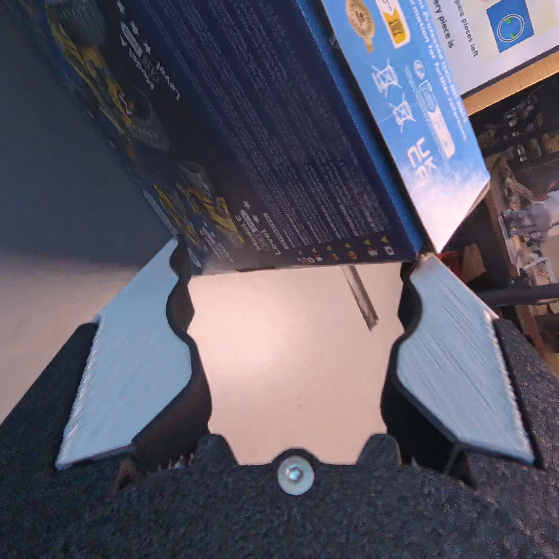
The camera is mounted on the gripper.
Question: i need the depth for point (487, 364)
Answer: 7.3 cm

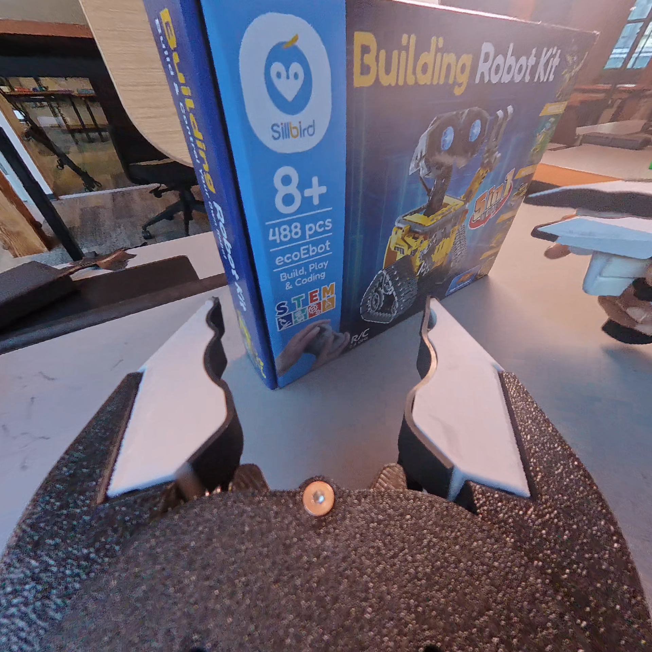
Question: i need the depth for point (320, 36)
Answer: 11.2 cm

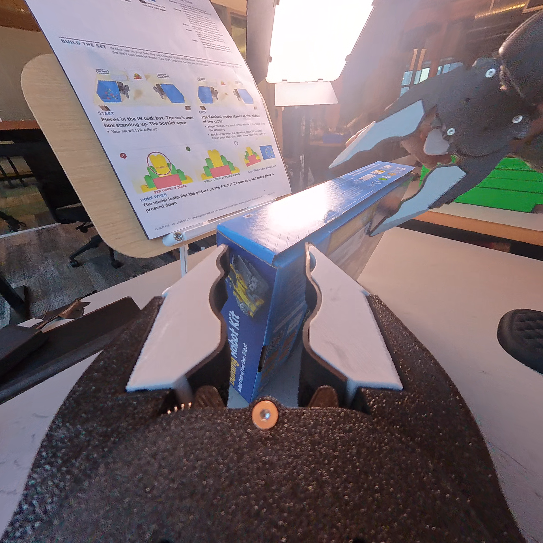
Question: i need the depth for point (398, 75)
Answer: 268.9 cm

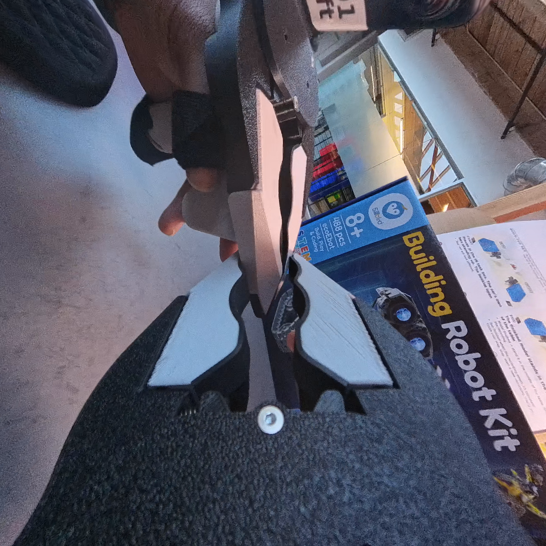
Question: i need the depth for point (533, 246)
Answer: 37.6 cm

